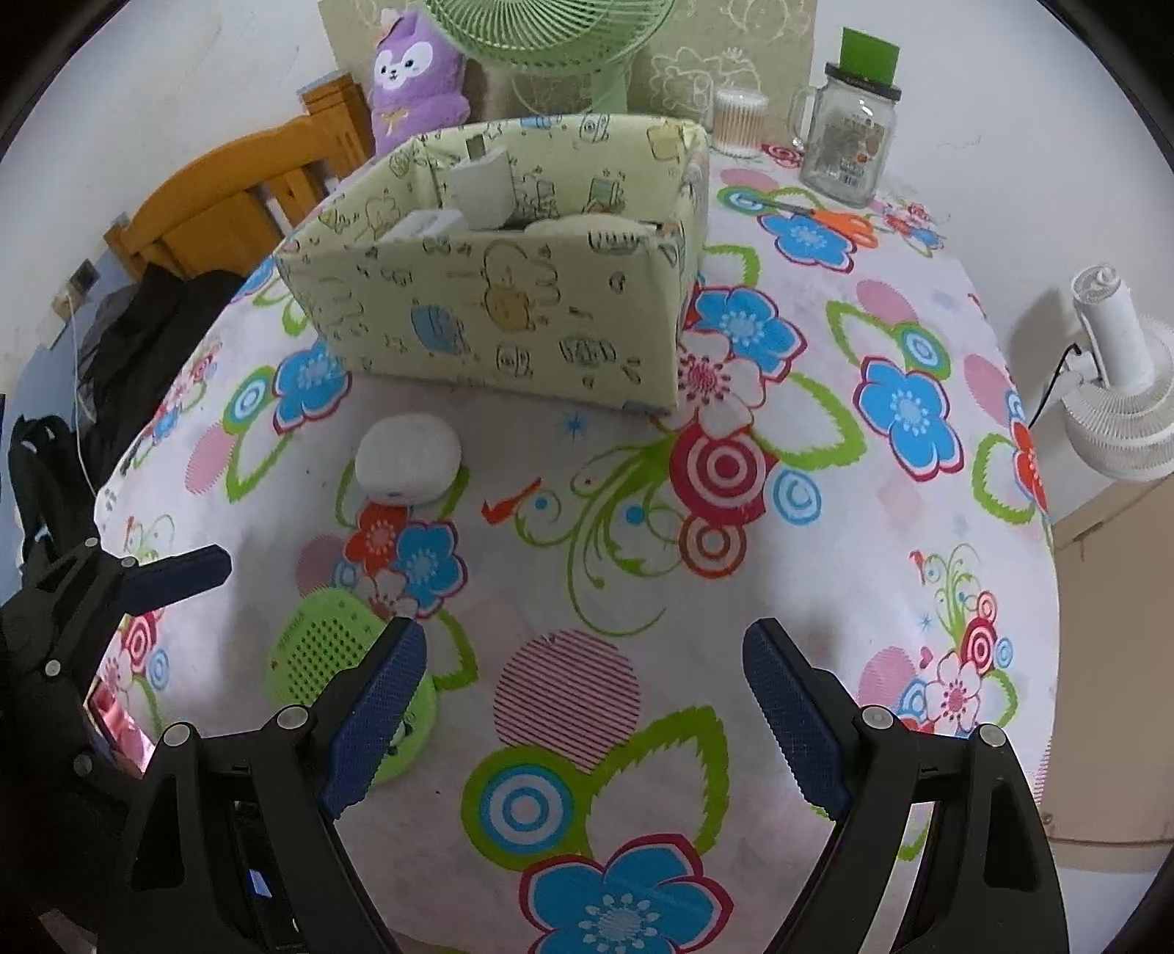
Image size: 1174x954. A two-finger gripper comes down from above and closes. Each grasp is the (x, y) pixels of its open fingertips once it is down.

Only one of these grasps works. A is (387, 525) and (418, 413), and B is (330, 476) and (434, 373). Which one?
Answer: A

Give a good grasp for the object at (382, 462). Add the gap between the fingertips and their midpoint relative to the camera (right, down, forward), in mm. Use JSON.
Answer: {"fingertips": [[364, 526], [448, 407]], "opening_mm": 75, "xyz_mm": [-88, -19, 213]}

